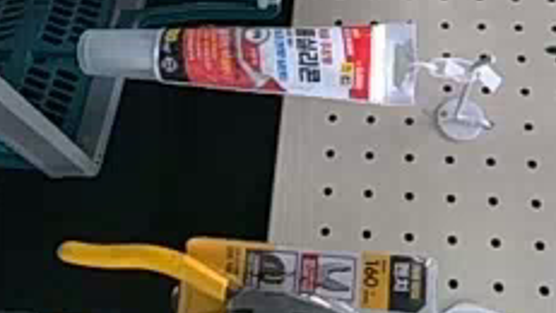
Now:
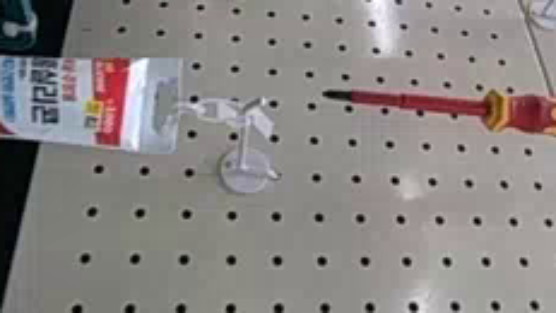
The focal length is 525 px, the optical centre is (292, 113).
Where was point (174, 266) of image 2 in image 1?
[401, 201]
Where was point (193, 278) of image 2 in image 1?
[418, 212]
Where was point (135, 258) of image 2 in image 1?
[368, 193]
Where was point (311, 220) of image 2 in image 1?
[525, 166]
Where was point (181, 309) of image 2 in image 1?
[409, 237]
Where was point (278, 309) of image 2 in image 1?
[495, 243]
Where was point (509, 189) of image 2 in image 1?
out of view
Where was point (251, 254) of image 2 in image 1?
[469, 194]
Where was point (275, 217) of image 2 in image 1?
[490, 162]
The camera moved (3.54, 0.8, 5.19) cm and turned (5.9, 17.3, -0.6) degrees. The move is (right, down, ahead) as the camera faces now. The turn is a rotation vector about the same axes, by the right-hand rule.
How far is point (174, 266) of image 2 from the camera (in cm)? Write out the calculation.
Match in image 1: (401, 201)
Lens distortion: small
Without the rotation = (401, 201) rotated by (-5.9, -17.3, 0.6) degrees = (240, 257)
Shift in x = 240 - 174 = 66 px
Pixels from centre = 240 - 292 = -52 px
Depth = (focal length * move right - pixels from centre * move ahead) / shift = (525 * 3.54 - (-52) * 5.19) / 66 = (1858.5 - (-269.88)) / 66 = 2128.38 / 66 = 32.2 cm
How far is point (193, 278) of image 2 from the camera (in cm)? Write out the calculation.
Match in image 1: (418, 212)
Lens distortion: small
Without the rotation = (418, 212) rotated by (-5.9, -17.3, 0.6) degrees = (257, 267)
Shift in x = 257 - 193 = 64 px
Pixels from centre = 257 - 292 = -35 px
Depth = (focal length * move right - pixels from centre * move ahead) / shift = (525 * 3.54 - (-35) * 5.19) / 64 = (1858.5 - (-181.65)) / 64 = 2040.15 / 64 = 31.9 cm
